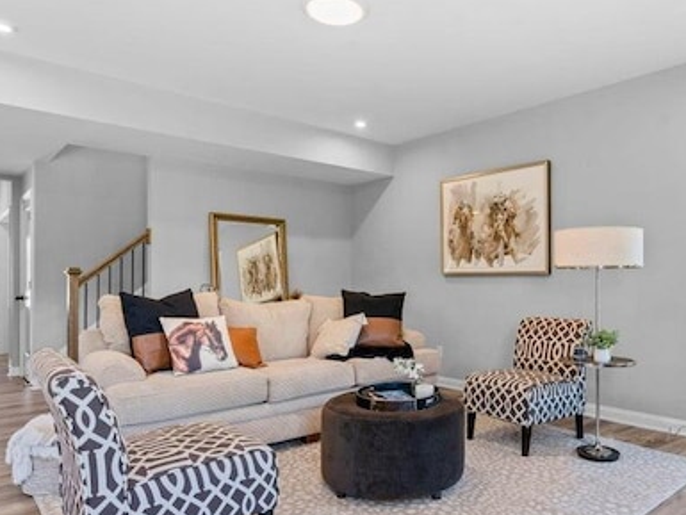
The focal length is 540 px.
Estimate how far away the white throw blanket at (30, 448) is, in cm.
286.3
